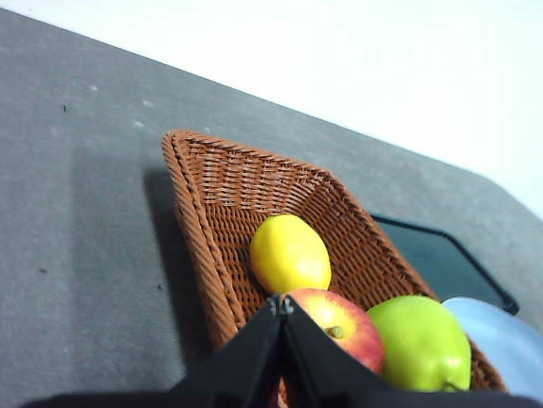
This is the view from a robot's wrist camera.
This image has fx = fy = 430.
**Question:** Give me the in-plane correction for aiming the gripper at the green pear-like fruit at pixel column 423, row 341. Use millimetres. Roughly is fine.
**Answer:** Needs 81 mm right and 80 mm down to point at the green pear-like fruit at pixel column 423, row 341.

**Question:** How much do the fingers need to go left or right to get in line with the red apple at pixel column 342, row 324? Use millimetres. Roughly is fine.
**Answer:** Roughly 32 mm right for the red apple at pixel column 342, row 324.

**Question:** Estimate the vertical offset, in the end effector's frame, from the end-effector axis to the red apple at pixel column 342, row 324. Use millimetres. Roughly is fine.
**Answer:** The gripper's vertical error to the red apple at pixel column 342, row 324, expressed in its own frame, is 63 mm down.

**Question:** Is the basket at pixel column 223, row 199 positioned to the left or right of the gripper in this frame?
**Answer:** Pretty sure it's left.

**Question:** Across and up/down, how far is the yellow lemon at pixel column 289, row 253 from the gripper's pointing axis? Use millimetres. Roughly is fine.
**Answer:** The sideways and vertical offset from the gripper's axis to the yellow lemon at pixel column 289, row 253 is 5 mm right and 54 mm down.

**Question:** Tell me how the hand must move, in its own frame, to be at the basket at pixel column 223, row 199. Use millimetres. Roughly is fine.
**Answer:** In the end effector's own frame, reaching the basket at pixel column 223, row 199 takes a move of 56 mm left, 50 mm down and 282 mm forward.

